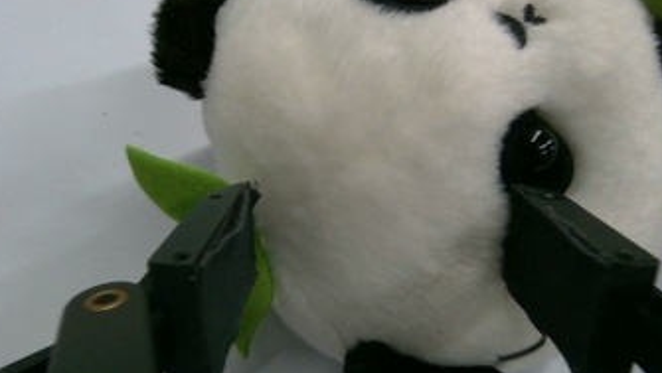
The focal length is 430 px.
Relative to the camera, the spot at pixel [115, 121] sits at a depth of 0.168m.
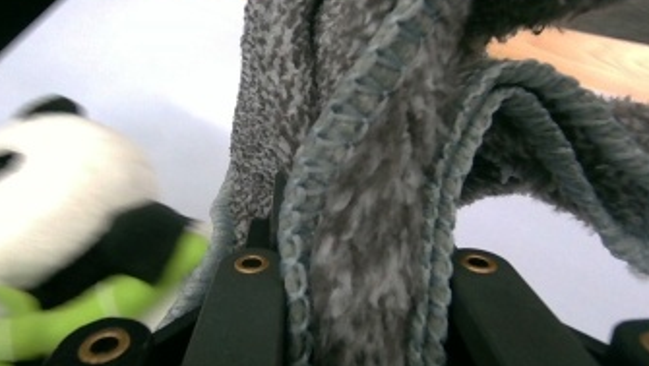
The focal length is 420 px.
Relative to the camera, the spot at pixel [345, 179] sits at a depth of 0.067m.
